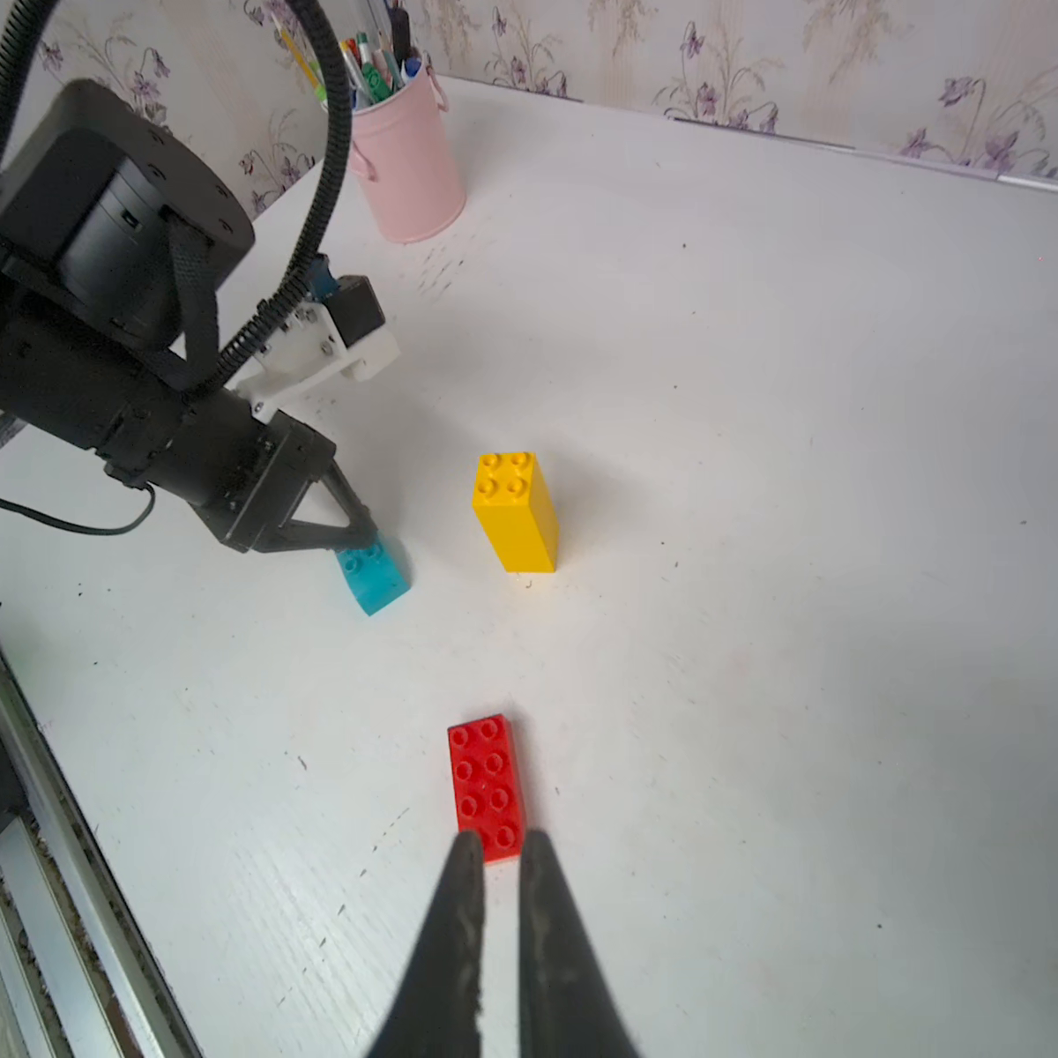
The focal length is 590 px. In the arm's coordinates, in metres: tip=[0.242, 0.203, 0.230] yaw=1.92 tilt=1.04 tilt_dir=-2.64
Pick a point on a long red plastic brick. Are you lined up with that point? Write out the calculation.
Long red plastic brick: pixel (480, 743)
Going straight down, the gripper lands at: (609, 903)
Gap right in the image ≈ -0.060 m
Gap up in the image ≈ 0.067 m
Image right, in the arm's axes = (cos(yaw), sin(yaw)) = (cos(1.92), sin(1.92)) = (-0.342, 0.940)
Image up, in the arm's axes = (-sin(yaw), cos(yaw)) = (-0.940, -0.342)
Move = gap right × image right + gap up × image up = -0.060 × (-0.342, 0.940) + 0.067 × (-0.940, -0.342) = (-0.042, -0.079) m
Goal = tip + move = (0.242, 0.203) + (-0.042, -0.079) = (0.200, 0.124) m
Length of the move = √((-0.042)² + (-0.079)²) = 0.089 m
Lined up (within 0.02 m)? 0.089 ≥ 0.02, so no
